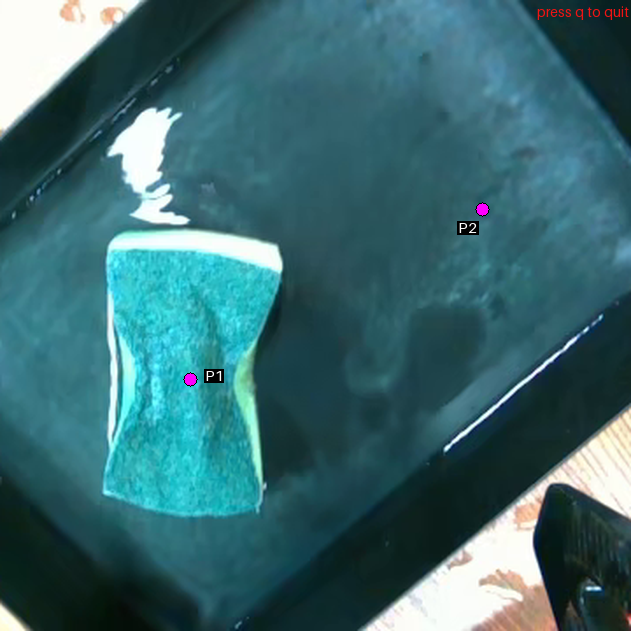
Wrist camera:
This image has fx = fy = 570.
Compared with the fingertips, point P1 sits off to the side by 0.8 in left.
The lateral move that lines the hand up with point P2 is 3.3 in right.
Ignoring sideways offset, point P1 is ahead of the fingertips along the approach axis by 3.1 in.
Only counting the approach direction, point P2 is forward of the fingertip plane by 5.2 in.
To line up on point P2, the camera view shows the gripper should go up.
